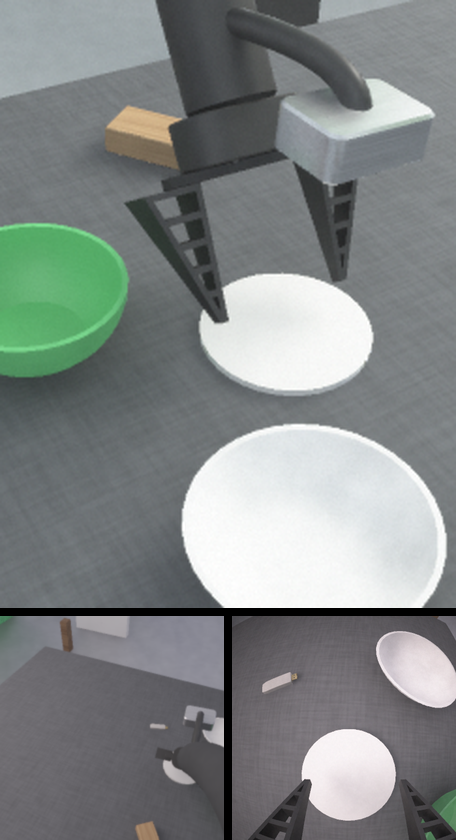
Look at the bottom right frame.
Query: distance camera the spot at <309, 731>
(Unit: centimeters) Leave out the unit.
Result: 13
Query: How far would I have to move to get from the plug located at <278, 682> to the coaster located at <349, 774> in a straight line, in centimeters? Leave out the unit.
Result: 13
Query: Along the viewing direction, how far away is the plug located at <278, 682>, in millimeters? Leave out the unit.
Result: 131
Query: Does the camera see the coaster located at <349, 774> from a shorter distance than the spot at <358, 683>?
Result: yes
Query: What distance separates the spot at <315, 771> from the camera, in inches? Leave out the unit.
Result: 5
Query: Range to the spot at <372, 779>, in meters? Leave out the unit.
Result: 0.11
